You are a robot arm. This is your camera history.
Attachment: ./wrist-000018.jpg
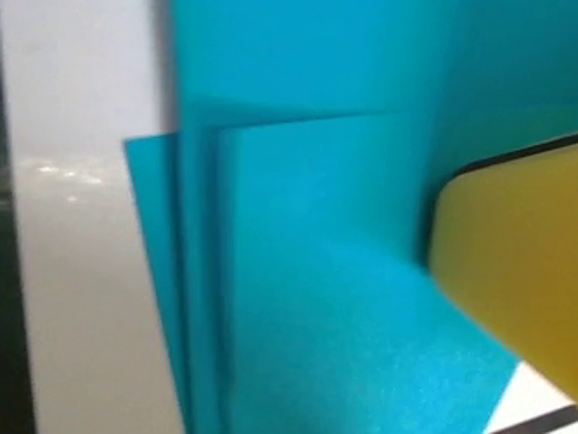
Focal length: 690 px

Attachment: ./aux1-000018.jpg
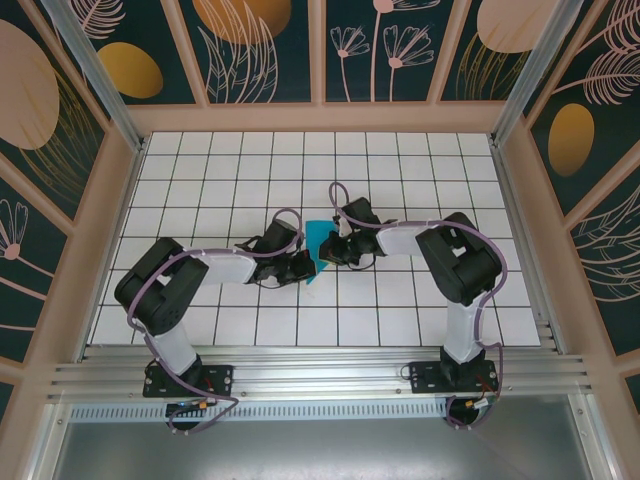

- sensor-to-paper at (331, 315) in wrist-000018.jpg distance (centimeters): 8.5
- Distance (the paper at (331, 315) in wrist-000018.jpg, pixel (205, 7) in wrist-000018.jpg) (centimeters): 3.8
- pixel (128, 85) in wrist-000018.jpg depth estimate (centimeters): 7.0
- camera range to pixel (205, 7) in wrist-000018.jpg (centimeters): 7.3
